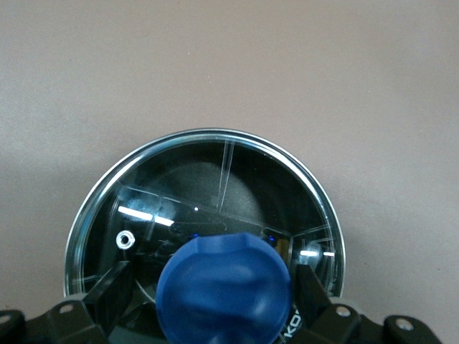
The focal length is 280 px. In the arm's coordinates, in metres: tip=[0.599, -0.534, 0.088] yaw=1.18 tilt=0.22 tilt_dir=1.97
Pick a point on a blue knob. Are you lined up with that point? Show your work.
Blue knob: at (224, 287)
Spot straight below the gripper: (214, 280)
Offset right in the picture: about 0.001 m
Offset up in the picture: about 0.009 m (measured parallel to the ground, though from here the point appears below the landing spot)
Picture right, in the arm's axes = (cos(yaw), sin(yaw)) = (cos(1.18), sin(1.18)) = (0.381, 0.925)
Picture up, in the arm's axes = (-sin(yaw), cos(yaw)) = (-0.925, 0.381)
Move = offset right * picture right + offset up * picture up = 0.001 * (0.381, 0.925) + 0.009 * (-0.925, 0.381) = (-0.008, 0.004) m
Goal = tip + move = (0.599, -0.534) + (-0.008, 0.004) = (0.591, -0.530) m
Length of the move = sqrt((-0.008)^2 + 0.004^2) = 0.009 m
Lined up (within 0.02 m)? 0.009 < 0.02, so yes
